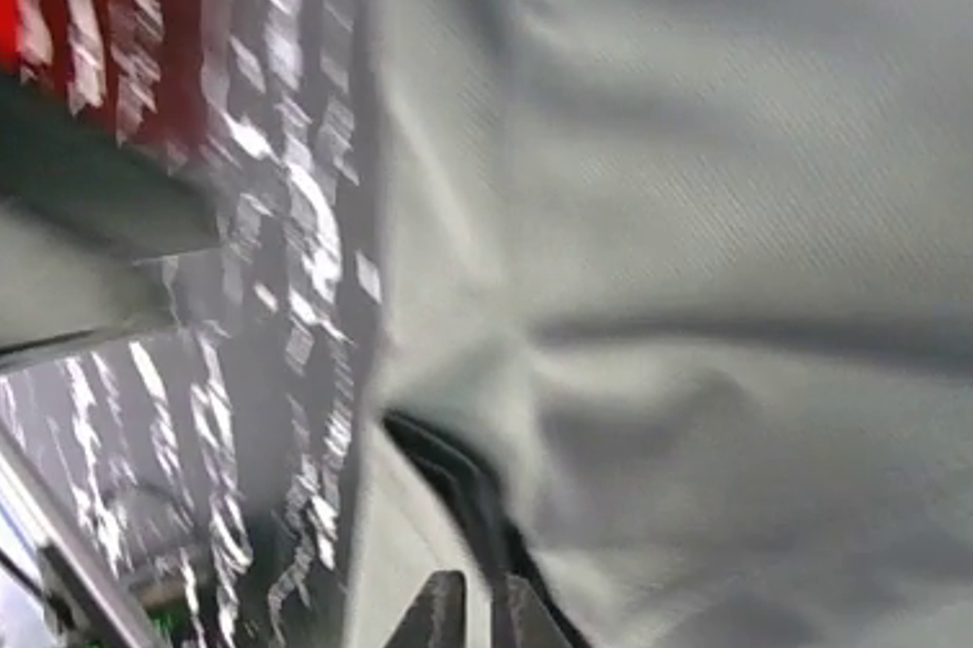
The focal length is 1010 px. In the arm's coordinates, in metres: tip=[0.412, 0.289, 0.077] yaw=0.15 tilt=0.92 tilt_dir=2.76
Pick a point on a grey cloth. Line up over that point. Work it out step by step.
Grey cloth: at (847, 166)
Going straight down, the gripper lands at: (747, 453)
Offset right in the image: about 0.013 m
Offset up in the image: about 0.055 m
Image right, in the arm's axes = (cos(yaw), sin(yaw)) = (cos(0.15), sin(0.15)) = (0.989, 0.149)
Image up, in the arm's axes = (-sin(yaw), cos(yaw)) = (-0.149, 0.989)
Move = offset right * image right + offset up * image up = 0.013 * (0.989, 0.149) + 0.055 * (-0.149, 0.989) = (0.005, 0.056) m
Target = tip + move = (0.412, 0.289) + (0.005, 0.056) = (0.417, 0.345) m
Length of the move = sqrt(0.005^2 + 0.056^2) = 0.056 m
Already lined up (within 0.02 m)? 0.056 >= 0.02, so no
